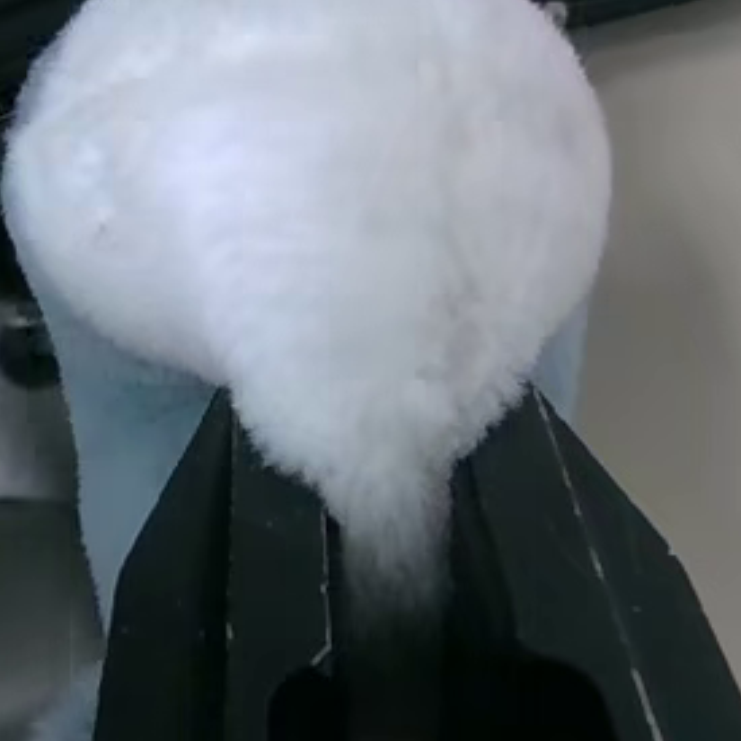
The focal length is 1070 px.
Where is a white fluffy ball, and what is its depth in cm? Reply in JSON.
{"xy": [311, 184], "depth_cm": 7.5}
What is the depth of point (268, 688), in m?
0.06
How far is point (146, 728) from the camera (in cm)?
6.0
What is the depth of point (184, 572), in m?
0.07
